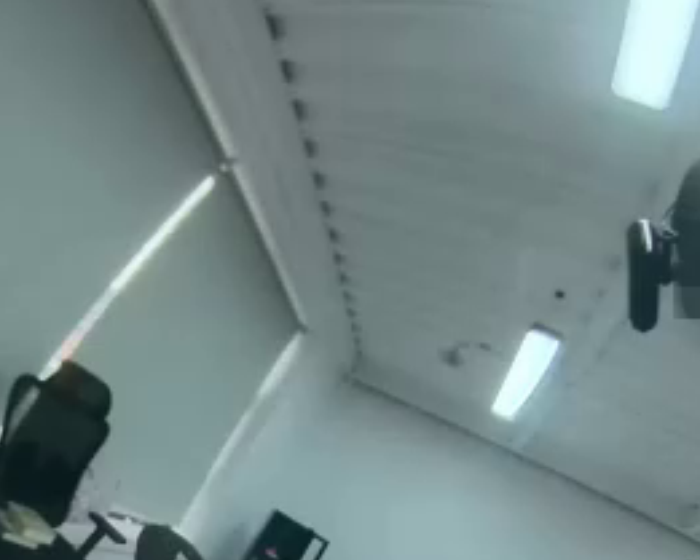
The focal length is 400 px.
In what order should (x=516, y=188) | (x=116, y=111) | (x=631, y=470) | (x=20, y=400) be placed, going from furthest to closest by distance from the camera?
1. (x=631, y=470)
2. (x=516, y=188)
3. (x=116, y=111)
4. (x=20, y=400)

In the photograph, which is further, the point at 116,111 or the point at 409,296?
the point at 409,296

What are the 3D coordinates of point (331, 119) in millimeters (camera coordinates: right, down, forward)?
(-92, -913, 2374)

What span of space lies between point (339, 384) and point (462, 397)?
1.382 metres

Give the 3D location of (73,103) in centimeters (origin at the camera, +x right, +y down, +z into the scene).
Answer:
(-113.8, -85.1, 157.8)

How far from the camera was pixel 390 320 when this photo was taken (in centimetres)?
366.5

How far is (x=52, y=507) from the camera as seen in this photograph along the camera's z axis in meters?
1.270

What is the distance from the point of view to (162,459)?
2469 mm

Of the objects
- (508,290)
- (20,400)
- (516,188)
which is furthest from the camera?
(508,290)

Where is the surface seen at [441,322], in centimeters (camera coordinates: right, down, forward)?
(73.7, 32.7, 330.6)

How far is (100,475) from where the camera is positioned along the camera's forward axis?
76.60 inches

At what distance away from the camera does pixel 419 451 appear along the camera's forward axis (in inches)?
154.46

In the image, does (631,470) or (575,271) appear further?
(631,470)

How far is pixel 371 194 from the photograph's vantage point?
2.668m

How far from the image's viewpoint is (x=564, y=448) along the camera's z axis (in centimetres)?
362.5

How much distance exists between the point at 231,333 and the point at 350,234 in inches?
44.67

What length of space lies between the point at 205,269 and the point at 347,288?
4.648ft

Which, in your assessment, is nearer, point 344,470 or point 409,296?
point 409,296

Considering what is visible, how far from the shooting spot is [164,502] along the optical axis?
2.543 m

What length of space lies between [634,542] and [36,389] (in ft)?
16.266

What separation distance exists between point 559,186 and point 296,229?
5.537 feet

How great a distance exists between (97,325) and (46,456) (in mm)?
767

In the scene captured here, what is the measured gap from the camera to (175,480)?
262.5cm
